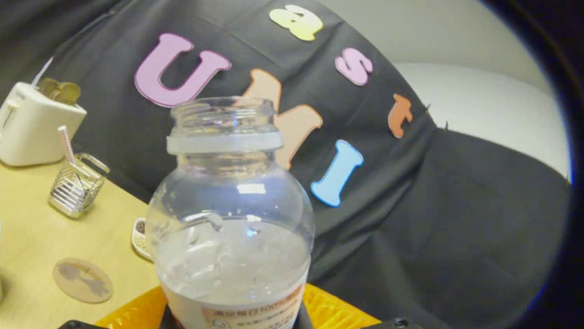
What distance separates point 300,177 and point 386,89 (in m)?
0.763

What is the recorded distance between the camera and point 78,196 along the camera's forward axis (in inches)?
9.99

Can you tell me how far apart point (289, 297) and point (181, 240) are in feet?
0.159

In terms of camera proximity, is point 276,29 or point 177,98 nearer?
point 177,98

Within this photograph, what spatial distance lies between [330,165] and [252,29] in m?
0.722

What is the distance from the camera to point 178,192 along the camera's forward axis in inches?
2.91

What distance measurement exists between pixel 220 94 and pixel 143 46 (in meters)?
0.399

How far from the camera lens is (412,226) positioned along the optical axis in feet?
3.005

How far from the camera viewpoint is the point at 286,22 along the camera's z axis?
877mm

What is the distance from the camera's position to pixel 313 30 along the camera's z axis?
936mm

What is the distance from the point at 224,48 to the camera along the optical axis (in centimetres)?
75.4

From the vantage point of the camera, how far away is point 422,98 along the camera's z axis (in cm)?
138.3

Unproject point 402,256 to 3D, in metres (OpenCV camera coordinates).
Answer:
(0.509, 0.429, 0.851)

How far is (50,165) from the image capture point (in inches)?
12.21

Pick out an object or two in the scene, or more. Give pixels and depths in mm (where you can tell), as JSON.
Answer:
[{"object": "bottle", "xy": [231, 237], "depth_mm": 69}, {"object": "small wire holder", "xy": [77, 187]}, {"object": "round coaster", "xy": [83, 280], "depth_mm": 149}, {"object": "white toaster", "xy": [31, 121]}, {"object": "table", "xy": [17, 237]}]

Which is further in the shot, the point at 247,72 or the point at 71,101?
the point at 247,72

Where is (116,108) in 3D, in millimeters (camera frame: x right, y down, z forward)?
(-576, -246, 602)

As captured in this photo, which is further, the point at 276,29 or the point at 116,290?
the point at 276,29
